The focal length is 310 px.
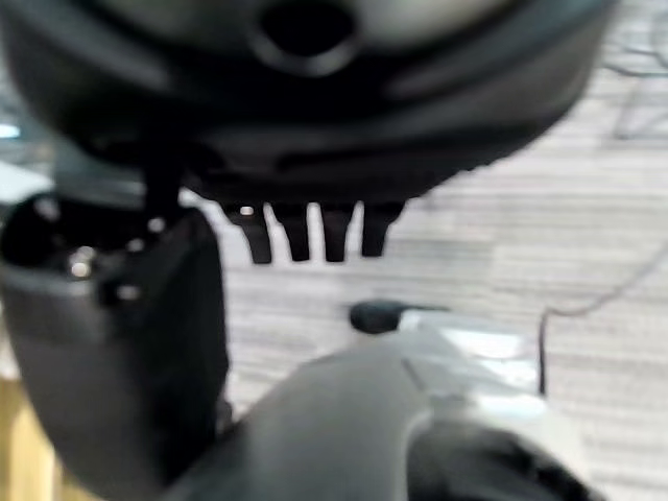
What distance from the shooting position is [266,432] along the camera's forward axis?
0.09 meters

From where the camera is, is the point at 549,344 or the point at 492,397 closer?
the point at 492,397

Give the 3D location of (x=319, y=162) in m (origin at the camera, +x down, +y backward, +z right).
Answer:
(-0.020, -0.061, -0.003)

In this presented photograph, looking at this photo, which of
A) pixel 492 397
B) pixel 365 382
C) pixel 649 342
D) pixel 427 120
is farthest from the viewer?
pixel 649 342

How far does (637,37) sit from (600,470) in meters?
0.71

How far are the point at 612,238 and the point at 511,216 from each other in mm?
153

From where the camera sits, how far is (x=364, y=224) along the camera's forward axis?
4.52 inches

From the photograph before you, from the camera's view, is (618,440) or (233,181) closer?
(233,181)

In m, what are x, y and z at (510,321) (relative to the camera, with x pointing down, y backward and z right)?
(0.104, -0.533, 0.305)

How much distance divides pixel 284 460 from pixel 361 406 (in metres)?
0.03

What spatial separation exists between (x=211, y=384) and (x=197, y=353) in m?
0.01

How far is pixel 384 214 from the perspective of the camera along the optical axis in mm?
103

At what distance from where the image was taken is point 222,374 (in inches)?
3.15

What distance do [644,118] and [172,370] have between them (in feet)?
2.38

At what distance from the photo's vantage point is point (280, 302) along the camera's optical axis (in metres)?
0.65

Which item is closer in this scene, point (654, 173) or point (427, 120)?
point (427, 120)

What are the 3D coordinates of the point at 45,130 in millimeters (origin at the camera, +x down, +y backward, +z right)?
(-22, -53, -49)

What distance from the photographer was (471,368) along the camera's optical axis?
0.18 meters

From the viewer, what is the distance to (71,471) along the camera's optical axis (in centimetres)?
7.2

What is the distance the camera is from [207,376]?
0.244ft

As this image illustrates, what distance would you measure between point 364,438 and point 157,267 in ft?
0.24

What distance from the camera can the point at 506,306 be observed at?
53.5cm

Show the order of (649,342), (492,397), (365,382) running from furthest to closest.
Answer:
(649,342) → (492,397) → (365,382)
